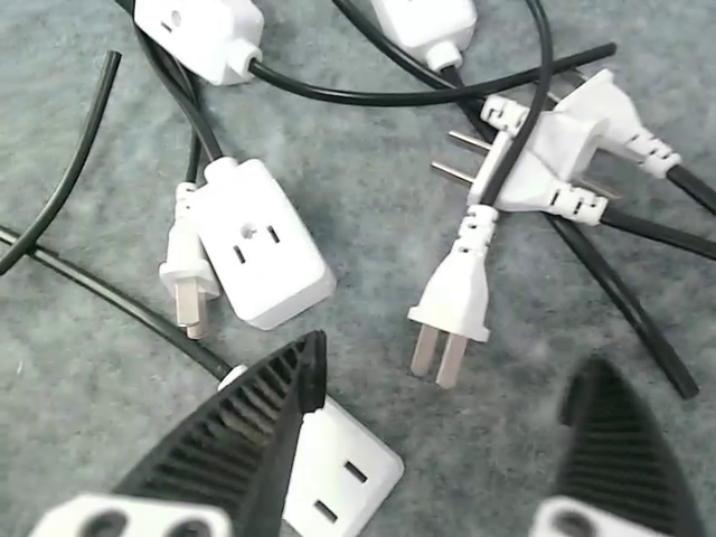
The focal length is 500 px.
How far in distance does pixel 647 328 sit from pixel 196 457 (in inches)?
4.91

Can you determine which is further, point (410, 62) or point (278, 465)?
point (410, 62)

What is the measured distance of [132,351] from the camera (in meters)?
0.16

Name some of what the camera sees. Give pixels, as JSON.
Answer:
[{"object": "black cord", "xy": [453, 297]}]

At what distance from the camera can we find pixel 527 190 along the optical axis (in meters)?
0.15

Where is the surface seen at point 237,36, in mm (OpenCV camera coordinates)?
(-45, -80, 174)

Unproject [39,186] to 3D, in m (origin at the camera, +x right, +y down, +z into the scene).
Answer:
(-0.124, -0.031, 0.190)

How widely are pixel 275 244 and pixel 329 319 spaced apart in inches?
1.17

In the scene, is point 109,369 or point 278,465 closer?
point 278,465

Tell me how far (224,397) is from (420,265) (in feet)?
0.27

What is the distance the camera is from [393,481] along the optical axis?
12.7cm

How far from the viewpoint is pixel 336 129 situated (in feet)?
0.59

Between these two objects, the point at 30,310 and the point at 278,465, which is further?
the point at 30,310

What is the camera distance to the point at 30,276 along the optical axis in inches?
7.01

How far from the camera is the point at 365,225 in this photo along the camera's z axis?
169 mm

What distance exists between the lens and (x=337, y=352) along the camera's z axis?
6.16 inches

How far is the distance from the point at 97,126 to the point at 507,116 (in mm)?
148

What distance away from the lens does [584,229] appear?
159 mm
